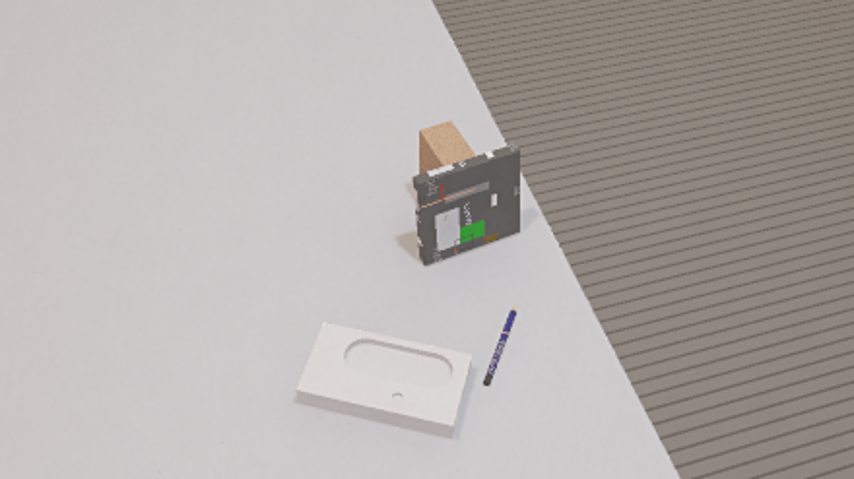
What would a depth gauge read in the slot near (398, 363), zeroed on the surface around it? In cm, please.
1.0
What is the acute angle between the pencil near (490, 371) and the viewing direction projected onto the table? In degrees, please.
19
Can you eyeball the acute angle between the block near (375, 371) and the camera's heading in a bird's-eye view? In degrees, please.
77
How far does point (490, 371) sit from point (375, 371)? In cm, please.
12.1
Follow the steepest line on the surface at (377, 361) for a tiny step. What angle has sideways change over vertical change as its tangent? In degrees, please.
90
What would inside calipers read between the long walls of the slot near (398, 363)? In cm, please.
4.3
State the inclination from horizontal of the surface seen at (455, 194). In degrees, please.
80
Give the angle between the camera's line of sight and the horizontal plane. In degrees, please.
50
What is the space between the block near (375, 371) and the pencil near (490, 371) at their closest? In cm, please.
1.6
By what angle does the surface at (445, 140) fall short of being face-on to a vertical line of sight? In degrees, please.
0
